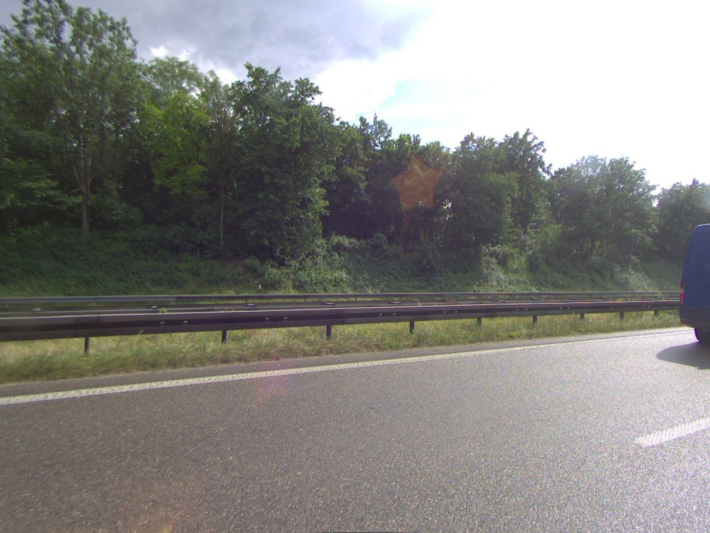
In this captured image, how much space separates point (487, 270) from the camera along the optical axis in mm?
45399

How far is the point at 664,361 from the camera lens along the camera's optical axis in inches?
284

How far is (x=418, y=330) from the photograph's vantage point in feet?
29.1

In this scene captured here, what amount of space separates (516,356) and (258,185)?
32.3 meters

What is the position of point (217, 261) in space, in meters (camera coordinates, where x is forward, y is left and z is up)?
(33.84, 10.55, 0.35)

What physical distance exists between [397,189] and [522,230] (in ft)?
72.3

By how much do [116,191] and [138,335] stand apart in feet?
112

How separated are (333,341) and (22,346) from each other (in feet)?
16.2

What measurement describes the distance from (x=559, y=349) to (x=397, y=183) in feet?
147

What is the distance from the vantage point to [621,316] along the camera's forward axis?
12409mm

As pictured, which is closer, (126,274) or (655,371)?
(655,371)

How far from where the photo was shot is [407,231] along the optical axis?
53576mm

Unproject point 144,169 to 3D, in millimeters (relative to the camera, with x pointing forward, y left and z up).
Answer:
(38689, 18345, 8177)

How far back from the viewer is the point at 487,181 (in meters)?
44.3

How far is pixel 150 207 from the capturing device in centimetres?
3862

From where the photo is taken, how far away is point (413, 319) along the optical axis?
33.0 feet

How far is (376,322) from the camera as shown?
10253 mm

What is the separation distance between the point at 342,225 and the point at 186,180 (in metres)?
30.8

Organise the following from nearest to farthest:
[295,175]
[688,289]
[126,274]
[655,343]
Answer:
1. [688,289]
2. [655,343]
3. [126,274]
4. [295,175]

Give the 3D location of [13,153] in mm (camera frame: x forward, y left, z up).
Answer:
(32224, 24695, 7867)

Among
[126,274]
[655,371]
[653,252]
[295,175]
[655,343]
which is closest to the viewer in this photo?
[655,371]

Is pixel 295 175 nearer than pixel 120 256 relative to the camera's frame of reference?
No

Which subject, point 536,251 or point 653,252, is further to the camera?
point 653,252
